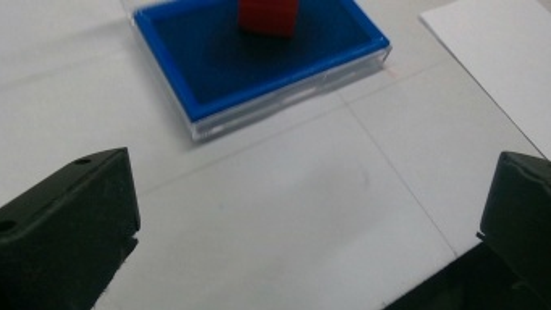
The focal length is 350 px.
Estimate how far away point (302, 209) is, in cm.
18.3
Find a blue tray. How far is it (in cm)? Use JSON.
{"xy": [225, 65], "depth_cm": 19.6}
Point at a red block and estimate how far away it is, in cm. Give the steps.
Location: (259, 23)
Opposite edges: (239, 18), (294, 18)
Span in pixels = 294 - 239 = 55 px
Actual span ≈ 3.2 cm
Distance = focal length × actual span / span in pixels = 350 × 3.2 / 55 = 20.4 cm
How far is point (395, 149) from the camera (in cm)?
20.5
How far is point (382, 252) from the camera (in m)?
0.18
